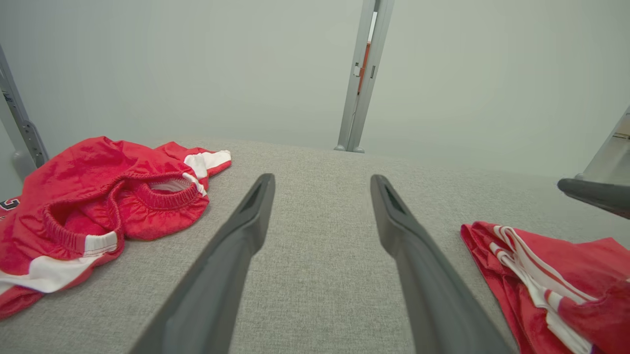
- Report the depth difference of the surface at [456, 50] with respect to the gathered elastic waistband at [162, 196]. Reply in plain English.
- 43.8 cm more distance.
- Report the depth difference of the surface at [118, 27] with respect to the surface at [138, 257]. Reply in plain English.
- 39.3 cm more distance.
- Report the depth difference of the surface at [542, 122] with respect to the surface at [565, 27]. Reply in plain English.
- 14.1 cm more distance.
